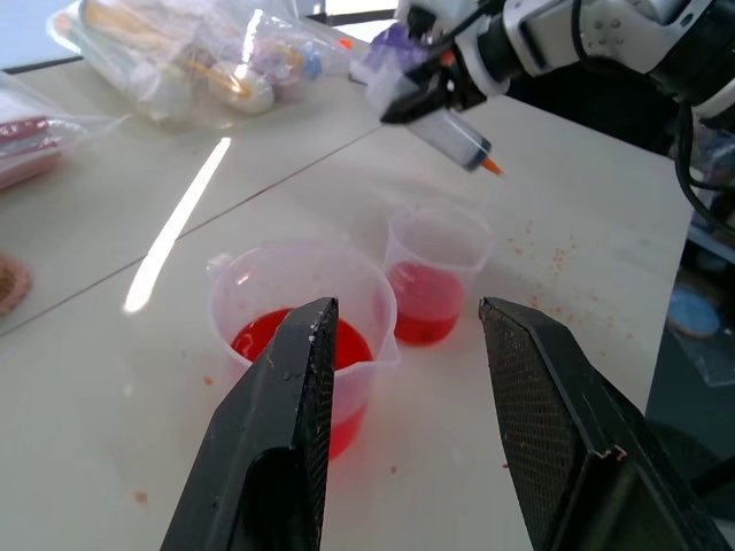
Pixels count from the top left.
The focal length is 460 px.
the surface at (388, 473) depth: 27.3 centimetres
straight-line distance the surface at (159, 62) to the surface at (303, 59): 17.8 centimetres
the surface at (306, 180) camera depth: 49.0 centimetres
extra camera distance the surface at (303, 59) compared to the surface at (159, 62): 8.2 centimetres
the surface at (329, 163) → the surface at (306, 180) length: 4.6 centimetres
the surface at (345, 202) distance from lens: 47.0 centimetres
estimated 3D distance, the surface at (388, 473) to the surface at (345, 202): 28.0 centimetres
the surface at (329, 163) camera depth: 52.1 centimetres
